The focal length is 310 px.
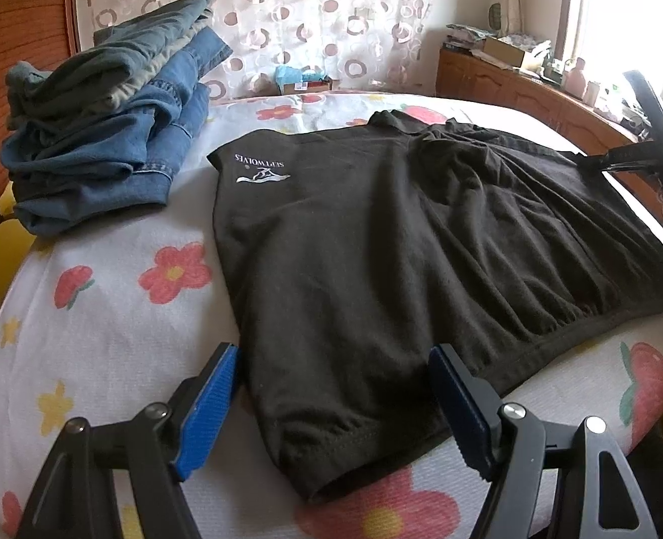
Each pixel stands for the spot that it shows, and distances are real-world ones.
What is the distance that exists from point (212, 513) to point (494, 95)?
6.587 ft

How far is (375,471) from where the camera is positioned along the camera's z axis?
0.298 ft

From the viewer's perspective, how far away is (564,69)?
3.635 ft

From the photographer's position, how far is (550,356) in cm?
11.4

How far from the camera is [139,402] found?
104 millimetres

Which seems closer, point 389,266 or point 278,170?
point 389,266

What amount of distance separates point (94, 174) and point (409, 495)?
25.6cm

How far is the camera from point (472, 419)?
0.071 metres

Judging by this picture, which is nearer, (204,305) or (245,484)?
(245,484)

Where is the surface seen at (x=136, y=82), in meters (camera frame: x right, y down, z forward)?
(-0.142, -0.135, 0.160)

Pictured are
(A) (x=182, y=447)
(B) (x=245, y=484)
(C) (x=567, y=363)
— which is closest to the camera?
(A) (x=182, y=447)

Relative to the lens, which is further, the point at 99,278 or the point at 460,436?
the point at 99,278

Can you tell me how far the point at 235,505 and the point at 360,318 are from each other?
0.092 metres

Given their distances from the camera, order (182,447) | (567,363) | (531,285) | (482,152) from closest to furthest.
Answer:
(182,447) < (567,363) < (531,285) < (482,152)

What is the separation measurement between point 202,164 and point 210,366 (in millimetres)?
203

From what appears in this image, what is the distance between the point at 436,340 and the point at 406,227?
6.8 cm

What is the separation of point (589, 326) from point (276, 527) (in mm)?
175

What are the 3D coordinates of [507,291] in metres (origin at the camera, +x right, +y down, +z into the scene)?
(0.092, 0.011, 0.142)

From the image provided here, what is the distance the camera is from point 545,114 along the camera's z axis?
1.120 metres

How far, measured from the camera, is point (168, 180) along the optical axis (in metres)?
0.202

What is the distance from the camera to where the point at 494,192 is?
20.9 cm

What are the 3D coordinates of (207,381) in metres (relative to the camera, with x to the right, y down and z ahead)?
(-0.039, 0.035, 0.088)

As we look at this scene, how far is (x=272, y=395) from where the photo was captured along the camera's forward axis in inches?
3.91
